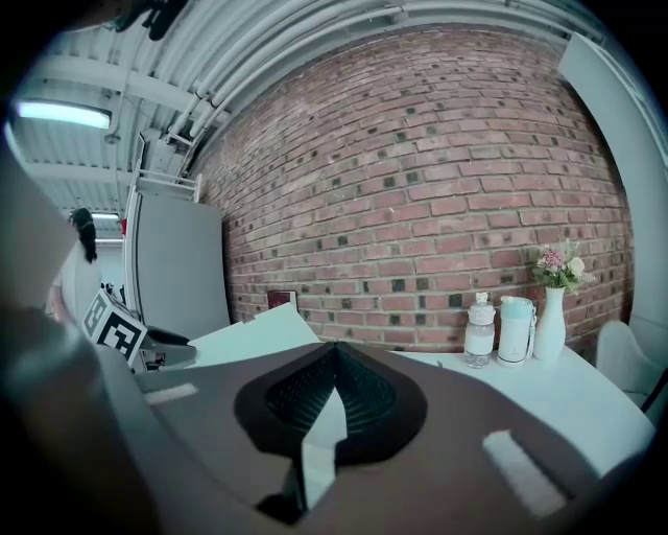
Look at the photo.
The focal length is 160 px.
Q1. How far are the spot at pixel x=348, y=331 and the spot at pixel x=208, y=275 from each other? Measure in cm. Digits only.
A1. 84.2

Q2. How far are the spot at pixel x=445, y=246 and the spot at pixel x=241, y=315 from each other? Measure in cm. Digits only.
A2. 112.0

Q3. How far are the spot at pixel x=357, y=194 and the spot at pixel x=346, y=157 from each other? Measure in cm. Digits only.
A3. 17.4

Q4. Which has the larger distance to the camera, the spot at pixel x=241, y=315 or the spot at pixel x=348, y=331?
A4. spot at pixel x=241, y=315

